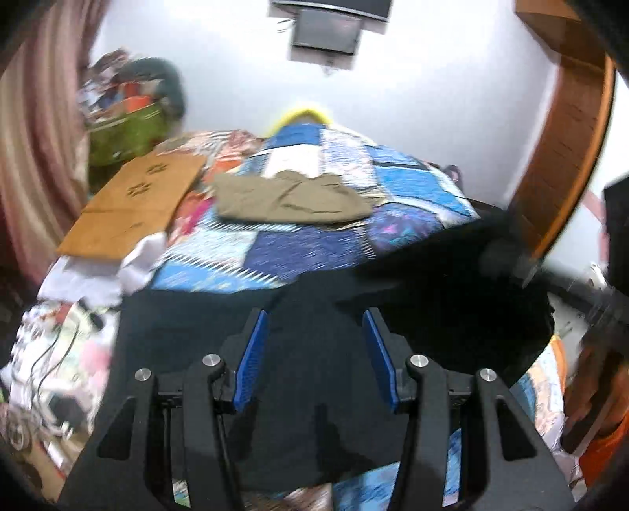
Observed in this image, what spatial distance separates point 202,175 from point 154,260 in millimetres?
497

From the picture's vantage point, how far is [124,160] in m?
1.07

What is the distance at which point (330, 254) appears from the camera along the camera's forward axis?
16.56 inches

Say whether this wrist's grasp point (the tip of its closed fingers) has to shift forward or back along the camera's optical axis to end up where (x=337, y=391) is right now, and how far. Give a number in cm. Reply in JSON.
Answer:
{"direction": "forward", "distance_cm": 6.6}

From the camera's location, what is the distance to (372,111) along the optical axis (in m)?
1.44

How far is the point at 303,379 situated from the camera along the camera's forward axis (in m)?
0.21

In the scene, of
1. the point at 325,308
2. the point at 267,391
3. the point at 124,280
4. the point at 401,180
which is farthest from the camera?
the point at 401,180

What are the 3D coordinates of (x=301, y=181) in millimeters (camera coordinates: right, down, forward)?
(-34, -175, 566)

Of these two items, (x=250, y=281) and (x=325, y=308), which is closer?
(x=325, y=308)

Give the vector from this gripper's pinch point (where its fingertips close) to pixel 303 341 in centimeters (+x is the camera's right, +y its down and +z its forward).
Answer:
(-1.3, 5.8, 11.3)

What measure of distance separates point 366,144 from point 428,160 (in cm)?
117.7

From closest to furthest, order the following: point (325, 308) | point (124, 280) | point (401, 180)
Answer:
point (325, 308)
point (124, 280)
point (401, 180)

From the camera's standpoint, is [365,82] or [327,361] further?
[365,82]

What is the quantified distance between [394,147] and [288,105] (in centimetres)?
83.8

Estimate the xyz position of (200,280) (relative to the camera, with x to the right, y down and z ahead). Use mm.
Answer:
(-153, 35, 297)

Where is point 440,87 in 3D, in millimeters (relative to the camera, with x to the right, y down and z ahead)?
(903, -1200, 1270)

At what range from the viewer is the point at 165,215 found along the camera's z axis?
501 millimetres

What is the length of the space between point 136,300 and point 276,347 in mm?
164

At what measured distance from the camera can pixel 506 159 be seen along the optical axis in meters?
1.64

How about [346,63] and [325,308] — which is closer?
[325,308]

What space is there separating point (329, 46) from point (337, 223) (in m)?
1.30

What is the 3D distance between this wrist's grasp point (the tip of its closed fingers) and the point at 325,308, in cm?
14.9

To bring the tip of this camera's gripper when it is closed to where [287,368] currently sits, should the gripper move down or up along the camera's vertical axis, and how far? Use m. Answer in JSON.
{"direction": "down", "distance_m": 0.078}

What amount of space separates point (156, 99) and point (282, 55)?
0.86 metres

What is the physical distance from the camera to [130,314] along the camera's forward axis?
0.20 meters

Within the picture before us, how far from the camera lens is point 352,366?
0.22m

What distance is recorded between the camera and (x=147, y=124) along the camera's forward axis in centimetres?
105.6
